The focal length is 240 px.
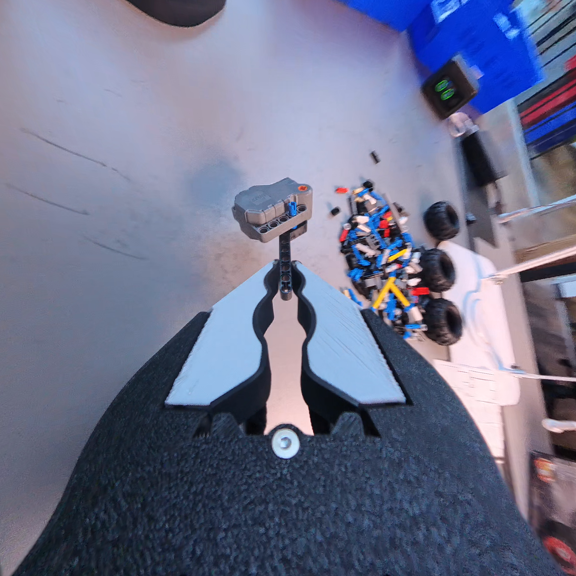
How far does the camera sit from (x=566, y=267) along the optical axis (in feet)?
4.809

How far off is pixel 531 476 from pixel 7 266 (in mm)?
589

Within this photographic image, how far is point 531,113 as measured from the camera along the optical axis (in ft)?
11.816

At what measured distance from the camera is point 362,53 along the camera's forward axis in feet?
1.193

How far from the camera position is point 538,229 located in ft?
9.765

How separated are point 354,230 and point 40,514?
0.293 metres

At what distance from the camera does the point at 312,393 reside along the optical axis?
0.073 metres

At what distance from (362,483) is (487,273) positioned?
481 millimetres

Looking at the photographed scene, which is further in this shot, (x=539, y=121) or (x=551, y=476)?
(x=539, y=121)

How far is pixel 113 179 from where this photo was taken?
16.2 cm

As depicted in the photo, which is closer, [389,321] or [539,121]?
[389,321]

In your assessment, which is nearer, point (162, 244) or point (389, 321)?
point (162, 244)

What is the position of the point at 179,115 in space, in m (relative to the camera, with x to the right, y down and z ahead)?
(-0.088, -0.139, 0.195)

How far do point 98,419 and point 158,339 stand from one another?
4.9cm

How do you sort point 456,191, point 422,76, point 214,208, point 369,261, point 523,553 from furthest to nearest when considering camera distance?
point 422,76 → point 456,191 → point 369,261 → point 214,208 → point 523,553

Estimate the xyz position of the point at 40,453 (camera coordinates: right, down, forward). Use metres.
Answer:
(-0.121, 0.081, 0.118)

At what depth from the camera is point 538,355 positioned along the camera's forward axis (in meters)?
2.170

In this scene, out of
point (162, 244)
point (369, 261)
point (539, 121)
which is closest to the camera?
point (162, 244)

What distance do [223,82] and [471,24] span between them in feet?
1.567

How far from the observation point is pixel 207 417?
0.061 m

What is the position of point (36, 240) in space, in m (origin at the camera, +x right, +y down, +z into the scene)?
(-0.141, -0.026, 0.135)

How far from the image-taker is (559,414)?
2009 mm

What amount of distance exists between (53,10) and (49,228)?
0.161 metres
